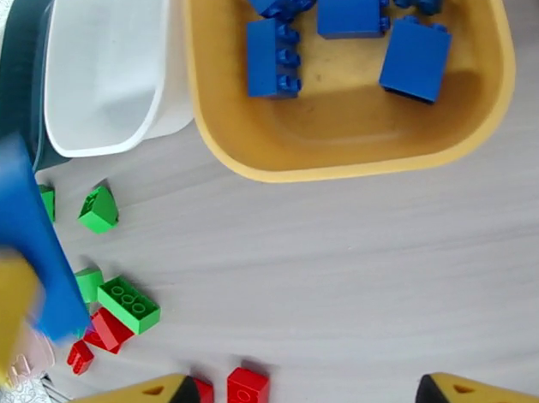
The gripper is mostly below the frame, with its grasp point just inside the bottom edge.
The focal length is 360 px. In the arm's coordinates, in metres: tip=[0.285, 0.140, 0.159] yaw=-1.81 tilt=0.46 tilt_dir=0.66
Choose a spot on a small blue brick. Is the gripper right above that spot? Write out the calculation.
Small blue brick: pixel (350, 9)
Spot straight below the gripper: (401, 249)
Error right in the image ≈ -0.026 m
Error up in the image ≈ 0.147 m
Image right, in the arm's axes = (cos(yaw), sin(yaw)) = (cos(-1.81), sin(-1.81)) = (-0.237, -0.972)
Image up, in the arm's axes = (-sin(yaw), cos(yaw)) = (0.972, -0.237)
Move = error right × image right + error up × image up = -0.026 × (-0.237, -0.972) + 0.147 × (0.972, -0.237) = (0.149, -0.010) m
New position = tip + move = (0.285, 0.140) + (0.149, -0.010) = (0.434, 0.130) m
Distance to move = √(0.149² + (-0.010)²) = 0.149 m
Lined up (within 0.02 m)? 0.149 ≥ 0.02, so no
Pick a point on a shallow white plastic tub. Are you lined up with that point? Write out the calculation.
Shallow white plastic tub: pixel (117, 92)
Spot straight below the gripper: (401, 249)
Error right in the image ≈ -0.246 m
Error up in the image ≈ 0.124 m
Image right, in the arm's axes = (cos(yaw), sin(yaw)) = (cos(-1.81), sin(-1.81)) = (-0.237, -0.972)
Image up, in the arm's axes = (-sin(yaw), cos(yaw)) = (0.972, -0.237)
Move = error right × image right + error up × image up = -0.246 × (-0.237, -0.972) + 0.124 × (0.972, -0.237) = (0.179, 0.210) m
New position = tip + move = (0.285, 0.140) + (0.179, 0.210) = (0.464, 0.350) m
Distance to move = √(0.179² + 0.210²) = 0.276 m
Lined up (within 0.02 m)? 0.276 ≥ 0.02, so no
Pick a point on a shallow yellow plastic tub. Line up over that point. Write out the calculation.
Shallow yellow plastic tub: pixel (345, 128)
Spot straight below the gripper: (401, 249)
Error right in the image ≈ -0.036 m
Error up in the image ≈ 0.076 m
Image right, in the arm's axes = (cos(yaw), sin(yaw)) = (cos(-1.81), sin(-1.81)) = (-0.237, -0.972)
Image up, in the arm's axes = (-sin(yaw), cos(yaw)) = (0.972, -0.237)
Move = error right × image right + error up × image up = -0.036 × (-0.237, -0.972) + 0.076 × (0.972, -0.237) = (0.082, 0.017) m
New position = tip + move = (0.285, 0.140) + (0.082, 0.017) = (0.367, 0.157) m
Distance to move = √(0.082² + 0.017²) = 0.084 m
Already lined up (within 0.02 m)? 0.084 ≥ 0.02, so no
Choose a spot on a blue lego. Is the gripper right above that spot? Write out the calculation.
Blue lego: pixel (415, 63)
Spot straight below the gripper: (401, 249)
Error right in the image ≈ 0.011 m
Error up in the image ≈ 0.109 m
Image right, in the arm's axes = (cos(yaw), sin(yaw)) = (cos(-1.81), sin(-1.81)) = (-0.237, -0.972)
Image up, in the arm's axes = (-sin(yaw), cos(yaw)) = (0.972, -0.237)
Move = error right × image right + error up × image up = 0.011 × (-0.237, -0.972) + 0.109 × (0.972, -0.237) = (0.103, -0.037) m
New position = tip + move = (0.285, 0.140) + (0.103, -0.037) = (0.388, 0.103) m
Distance to move = √(0.103² + (-0.037)²) = 0.109 m
Lined up (within 0.02 m)? 0.109 ≥ 0.02, so no
